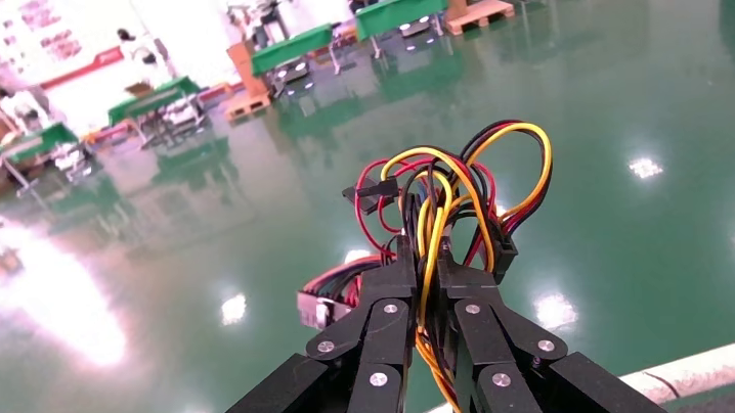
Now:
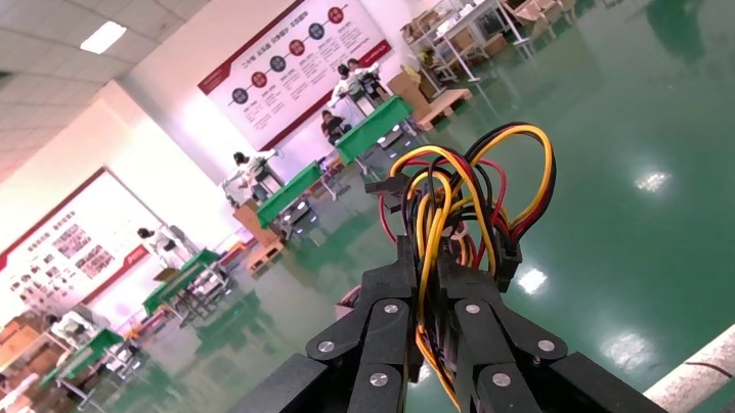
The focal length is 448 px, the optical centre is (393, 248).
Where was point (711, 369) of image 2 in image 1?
[666, 386]
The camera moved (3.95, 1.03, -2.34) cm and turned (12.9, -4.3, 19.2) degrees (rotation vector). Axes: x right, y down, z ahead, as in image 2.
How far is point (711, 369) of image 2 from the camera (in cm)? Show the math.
In image 1: (666, 386)
Lens distortion: small
Without the rotation = (666, 386) rotated by (-12.9, 4.3, -19.2) degrees = (791, 394)
Disparity in x = 791 - 711 = 80 px
Pixels from centre = 791 - 393 = 398 px
Depth = (focal length × move right - pixels from centre × move ahead) / disparity = (448 × 3.95 - 398 × (-2.34)) / 80 = (1769.6 - (-931.32)) / 80 = 2700.92 / 80 = 33.8 cm
